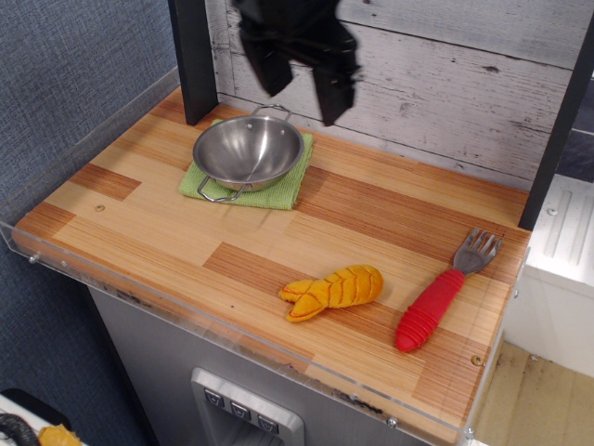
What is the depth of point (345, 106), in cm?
38.1
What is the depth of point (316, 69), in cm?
34.0
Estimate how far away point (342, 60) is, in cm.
33.4
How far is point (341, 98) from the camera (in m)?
0.373
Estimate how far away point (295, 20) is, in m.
0.330
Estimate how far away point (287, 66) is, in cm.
40.6
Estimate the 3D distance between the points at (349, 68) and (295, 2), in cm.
4.8
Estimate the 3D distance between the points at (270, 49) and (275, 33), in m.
0.036
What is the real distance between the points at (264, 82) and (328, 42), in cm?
8.3
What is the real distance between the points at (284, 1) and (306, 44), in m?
0.028
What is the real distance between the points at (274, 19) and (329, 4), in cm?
3.6
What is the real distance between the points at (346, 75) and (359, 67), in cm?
0.9
